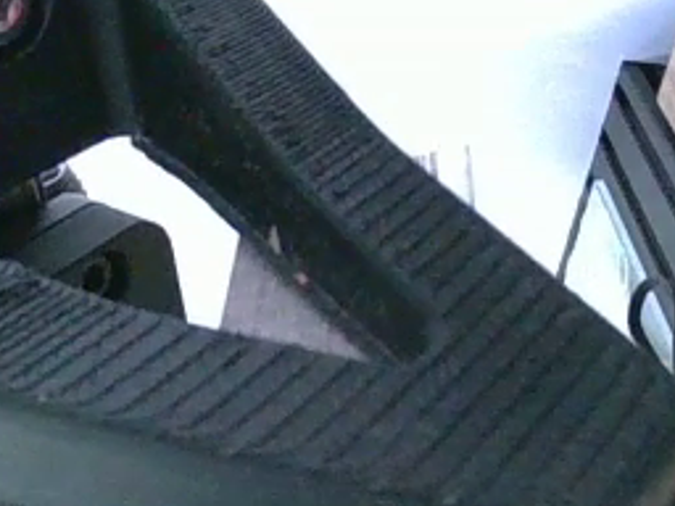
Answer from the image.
closer to viewer the spot at column 370, row 1 vs the spot at column 96, row 378: The spot at column 96, row 378.
depth of the spot at column 338, row 422: 2.4 inches.
camera-to-spot at column 317, row 307 distance: 3.1 inches.
the spot at column 293, row 130 distance from lens: 3.3 inches.
